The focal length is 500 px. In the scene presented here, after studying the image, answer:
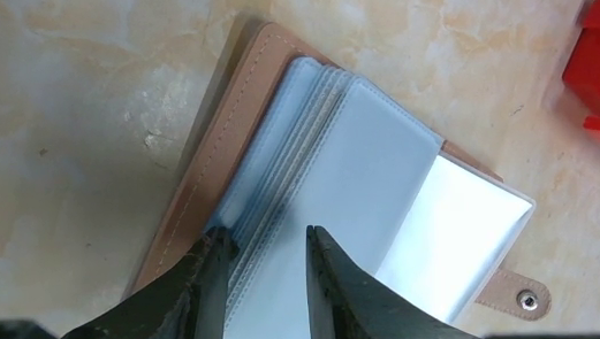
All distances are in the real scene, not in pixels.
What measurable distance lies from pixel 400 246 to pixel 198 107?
9.9 cm

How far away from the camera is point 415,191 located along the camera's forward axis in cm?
18.1

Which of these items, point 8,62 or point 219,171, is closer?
point 8,62

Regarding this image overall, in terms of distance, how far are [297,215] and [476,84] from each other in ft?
0.37

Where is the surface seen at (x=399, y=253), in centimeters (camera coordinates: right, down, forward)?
(3.8, 3.3, 19.6)

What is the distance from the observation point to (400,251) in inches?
7.70

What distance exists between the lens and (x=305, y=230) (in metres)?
0.16

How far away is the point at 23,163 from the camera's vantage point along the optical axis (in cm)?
11.5

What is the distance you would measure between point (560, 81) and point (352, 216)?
0.16 meters

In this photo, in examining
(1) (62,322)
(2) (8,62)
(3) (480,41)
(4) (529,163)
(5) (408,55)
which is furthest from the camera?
(4) (529,163)

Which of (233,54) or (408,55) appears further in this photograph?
(408,55)

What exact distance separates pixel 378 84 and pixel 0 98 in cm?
12.3

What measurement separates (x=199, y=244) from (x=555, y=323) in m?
0.31

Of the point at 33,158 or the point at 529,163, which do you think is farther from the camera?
the point at 529,163

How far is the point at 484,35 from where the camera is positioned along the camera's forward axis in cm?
21.4

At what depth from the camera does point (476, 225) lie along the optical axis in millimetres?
206

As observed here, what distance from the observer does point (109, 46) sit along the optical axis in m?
0.12

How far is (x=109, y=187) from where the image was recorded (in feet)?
0.43

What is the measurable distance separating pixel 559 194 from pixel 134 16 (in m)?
0.27

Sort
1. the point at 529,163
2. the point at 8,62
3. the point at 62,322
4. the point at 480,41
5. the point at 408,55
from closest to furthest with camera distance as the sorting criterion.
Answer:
the point at 8,62
the point at 62,322
the point at 408,55
the point at 480,41
the point at 529,163

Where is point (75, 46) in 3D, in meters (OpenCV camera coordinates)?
(-0.054, -0.030, 0.116)

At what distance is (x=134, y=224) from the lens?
13.7 cm

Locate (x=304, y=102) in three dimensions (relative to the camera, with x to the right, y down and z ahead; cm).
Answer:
(0.1, -2.0, 14.8)
